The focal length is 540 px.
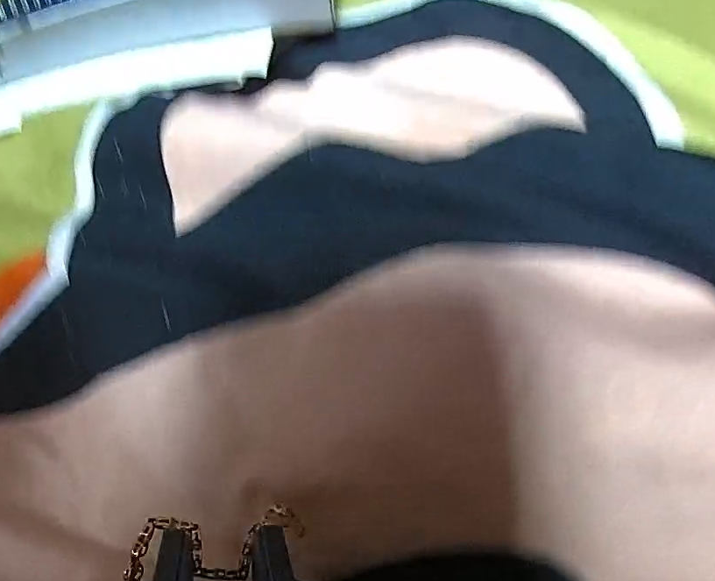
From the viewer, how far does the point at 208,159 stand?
179 millimetres

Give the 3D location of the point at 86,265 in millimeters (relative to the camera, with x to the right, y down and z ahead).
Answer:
(-95, -12, 175)

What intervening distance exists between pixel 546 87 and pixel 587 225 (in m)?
0.083

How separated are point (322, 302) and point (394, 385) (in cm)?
3.4

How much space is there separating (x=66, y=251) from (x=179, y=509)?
0.336ft

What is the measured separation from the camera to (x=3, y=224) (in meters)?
0.185

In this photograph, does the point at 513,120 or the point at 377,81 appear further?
the point at 377,81

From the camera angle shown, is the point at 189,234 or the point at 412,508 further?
the point at 189,234

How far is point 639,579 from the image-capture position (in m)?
0.106

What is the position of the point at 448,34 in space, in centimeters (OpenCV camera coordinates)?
(4.8, -12.0, 23.2)

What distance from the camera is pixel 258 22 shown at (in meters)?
0.218

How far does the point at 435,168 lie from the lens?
17.5cm

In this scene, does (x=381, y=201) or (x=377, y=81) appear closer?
(x=381, y=201)

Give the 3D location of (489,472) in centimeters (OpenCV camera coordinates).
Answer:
(3.6, 4.4, 13.1)

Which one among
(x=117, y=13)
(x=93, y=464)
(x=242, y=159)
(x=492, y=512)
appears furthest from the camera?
(x=117, y=13)

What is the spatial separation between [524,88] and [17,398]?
240 mm

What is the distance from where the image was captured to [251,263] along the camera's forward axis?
0.171 metres

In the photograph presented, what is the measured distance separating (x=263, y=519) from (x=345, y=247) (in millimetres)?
85

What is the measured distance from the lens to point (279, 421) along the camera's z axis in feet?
0.494

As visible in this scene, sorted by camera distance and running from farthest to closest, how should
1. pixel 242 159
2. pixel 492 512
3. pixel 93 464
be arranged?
1. pixel 242 159
2. pixel 93 464
3. pixel 492 512

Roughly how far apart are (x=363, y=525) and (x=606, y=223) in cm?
12.2

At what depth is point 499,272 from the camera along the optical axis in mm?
160

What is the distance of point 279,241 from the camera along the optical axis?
0.561 ft
